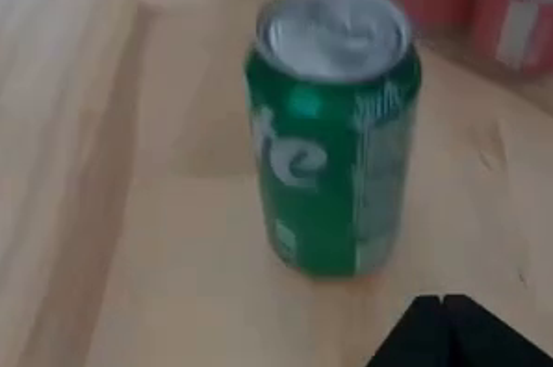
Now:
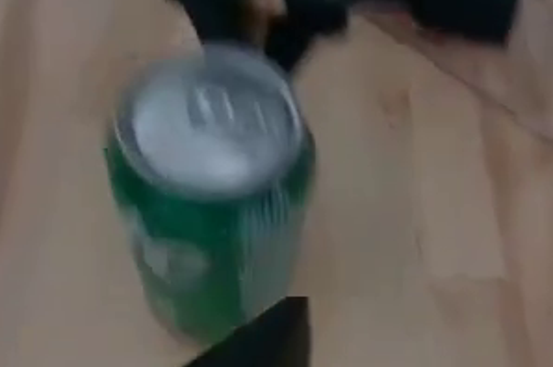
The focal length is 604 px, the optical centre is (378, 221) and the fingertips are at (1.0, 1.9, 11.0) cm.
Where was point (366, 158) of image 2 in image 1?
[461, 195]
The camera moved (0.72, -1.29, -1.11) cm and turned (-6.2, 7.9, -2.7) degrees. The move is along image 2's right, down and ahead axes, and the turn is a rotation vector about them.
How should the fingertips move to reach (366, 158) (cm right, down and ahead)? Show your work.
In image 1: (461, 195)
Lens distortion: small
Corrected for the turn = (461, 195) rotated by (6.2, -7.9, 2.7) degrees = (380, 131)
Disparity in y = 131 − 158 = -27 px
Pixels from centre = 131 − 221 = -90 px
Depth = (focal length × move down − pixels from centre × move ahead) / disparity = (604 × (-1.29) − (-90) × (-1.11)) / (-27) = (-779.16 − 99.9) / (-27) = -879.06 / (-27) = 32.6 cm
Right of the camera = (x − centre x) × depth / focal length = (366 − 378) × 32.6 / 604 = -0.6 cm
Down from the camera = (y − centre y) × depth / focal length = (158 − 221) × 32.6 / 604 = -3.4 cm
Offset = (right, down, depth) − fingertips = (-0.6, -3.4, 32.6) − (1.0, 1.9, 11.0) = (-1.6, -5.3, 21.6) cm
Between the fingers? no
